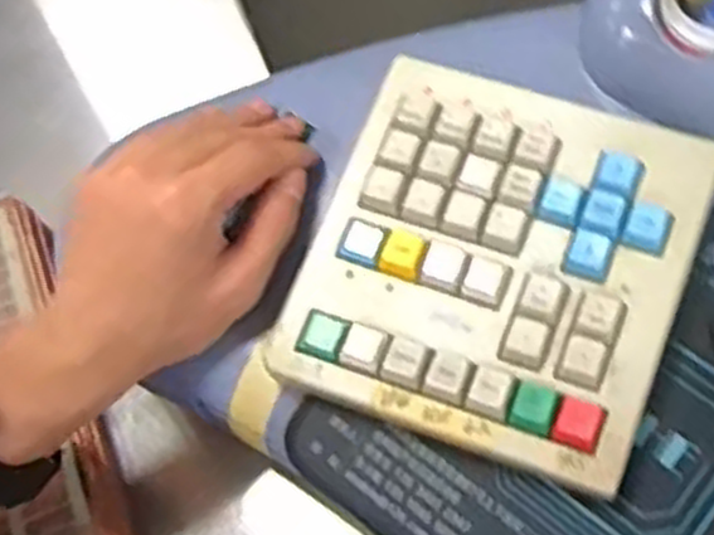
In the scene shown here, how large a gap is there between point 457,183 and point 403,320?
6.5 cm

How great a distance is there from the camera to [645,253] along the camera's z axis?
39.0 cm

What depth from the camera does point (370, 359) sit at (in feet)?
1.33

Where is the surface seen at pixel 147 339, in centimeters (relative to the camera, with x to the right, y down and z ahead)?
(-8.7, 3.0, 42.4)

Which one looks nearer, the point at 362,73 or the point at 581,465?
the point at 581,465

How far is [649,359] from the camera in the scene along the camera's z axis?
380 millimetres

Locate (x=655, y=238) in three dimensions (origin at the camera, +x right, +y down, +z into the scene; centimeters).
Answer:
(12.5, -1.2, 39.0)

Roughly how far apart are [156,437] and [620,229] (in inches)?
11.58

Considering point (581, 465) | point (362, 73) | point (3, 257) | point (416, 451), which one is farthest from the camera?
point (3, 257)

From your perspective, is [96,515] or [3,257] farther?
[3,257]

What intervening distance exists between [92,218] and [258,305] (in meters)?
0.08

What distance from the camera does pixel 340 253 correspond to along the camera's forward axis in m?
0.42

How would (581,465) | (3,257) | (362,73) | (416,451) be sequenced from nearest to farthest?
(581,465)
(416,451)
(362,73)
(3,257)

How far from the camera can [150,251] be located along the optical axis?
0.41m

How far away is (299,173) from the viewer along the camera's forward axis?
17.73 inches

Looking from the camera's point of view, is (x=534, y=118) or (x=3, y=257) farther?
(x=3, y=257)

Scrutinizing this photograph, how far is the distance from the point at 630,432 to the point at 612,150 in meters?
0.12

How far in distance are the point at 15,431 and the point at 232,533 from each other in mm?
148

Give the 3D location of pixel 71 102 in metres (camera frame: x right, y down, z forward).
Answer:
(-0.179, -0.105, 0.646)

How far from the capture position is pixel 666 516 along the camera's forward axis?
0.38 metres

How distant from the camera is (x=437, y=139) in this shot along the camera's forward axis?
1.399 ft

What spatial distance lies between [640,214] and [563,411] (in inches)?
3.52

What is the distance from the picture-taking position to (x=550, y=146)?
41.3cm
